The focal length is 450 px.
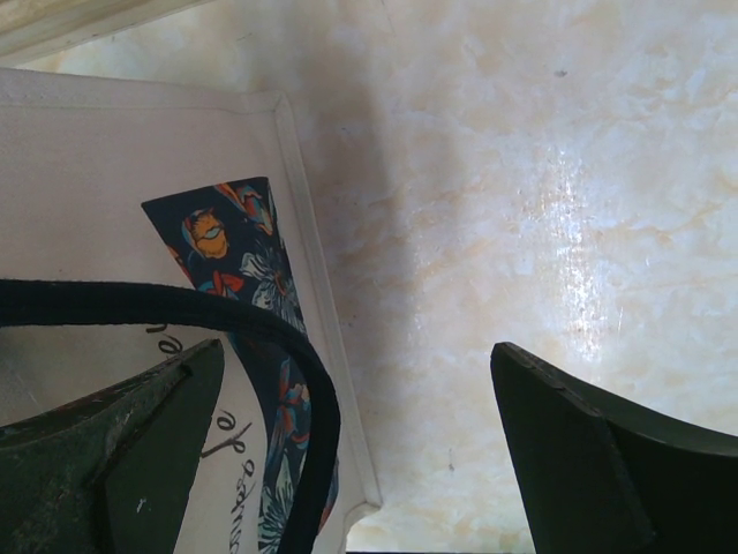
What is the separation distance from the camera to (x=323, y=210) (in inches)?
12.92

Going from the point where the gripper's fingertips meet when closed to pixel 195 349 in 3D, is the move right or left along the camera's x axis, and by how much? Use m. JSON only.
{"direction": "left", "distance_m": 0.046}

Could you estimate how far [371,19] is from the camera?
286 mm

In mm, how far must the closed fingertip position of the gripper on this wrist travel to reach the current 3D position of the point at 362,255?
186

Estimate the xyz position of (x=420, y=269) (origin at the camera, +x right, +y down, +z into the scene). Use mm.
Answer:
(37, -8, 324)

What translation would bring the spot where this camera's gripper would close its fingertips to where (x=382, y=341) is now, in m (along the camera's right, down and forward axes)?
(0.014, 0.026, 0.196)

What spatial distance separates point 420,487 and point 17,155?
35.0 centimetres

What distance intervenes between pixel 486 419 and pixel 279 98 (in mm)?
278

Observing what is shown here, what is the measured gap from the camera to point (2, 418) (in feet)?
0.386

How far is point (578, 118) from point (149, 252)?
0.830 feet

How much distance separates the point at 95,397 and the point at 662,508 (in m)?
0.102

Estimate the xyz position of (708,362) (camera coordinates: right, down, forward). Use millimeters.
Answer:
(226, 54, 297)

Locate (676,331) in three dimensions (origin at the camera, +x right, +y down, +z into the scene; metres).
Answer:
(0.204, 0.034, 0.296)

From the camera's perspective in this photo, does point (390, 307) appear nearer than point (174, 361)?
No

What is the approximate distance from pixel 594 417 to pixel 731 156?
267 mm

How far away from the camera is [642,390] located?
0.311 meters

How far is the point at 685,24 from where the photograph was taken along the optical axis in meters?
0.251

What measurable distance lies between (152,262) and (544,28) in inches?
10.03

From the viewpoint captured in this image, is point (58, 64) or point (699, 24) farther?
point (58, 64)

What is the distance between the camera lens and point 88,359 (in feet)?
0.456

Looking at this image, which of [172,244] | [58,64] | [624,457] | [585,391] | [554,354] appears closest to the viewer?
[624,457]

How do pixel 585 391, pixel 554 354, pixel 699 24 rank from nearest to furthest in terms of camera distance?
pixel 585 391
pixel 699 24
pixel 554 354

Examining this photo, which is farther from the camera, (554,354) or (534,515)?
(554,354)

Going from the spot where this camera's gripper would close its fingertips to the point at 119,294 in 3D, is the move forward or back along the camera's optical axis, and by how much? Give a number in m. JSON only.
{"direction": "back", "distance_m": 0.045}

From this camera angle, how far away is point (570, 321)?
31.0 cm

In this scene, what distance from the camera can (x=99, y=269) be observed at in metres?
0.151

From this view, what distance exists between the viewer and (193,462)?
123mm
